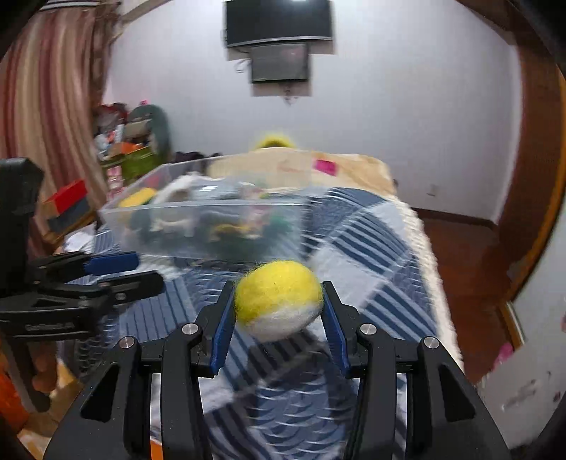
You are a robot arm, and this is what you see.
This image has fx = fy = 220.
Is the distance from the camera to the spot at [249, 394] smaller than the distance from the camera to the spot at [401, 98]?
Answer: Yes.
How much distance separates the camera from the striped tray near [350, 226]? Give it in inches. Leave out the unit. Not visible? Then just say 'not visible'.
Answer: not visible
At which pixel can you see the blue patterned cloth, and how far away, in inches? Not visible? Then just say 'not visible'.
Answer: [382, 255], 7.7 inches
Which one is more distant from the lens: the spot at [404, 187] or the spot at [277, 384]?
Answer: spot at [404, 187]
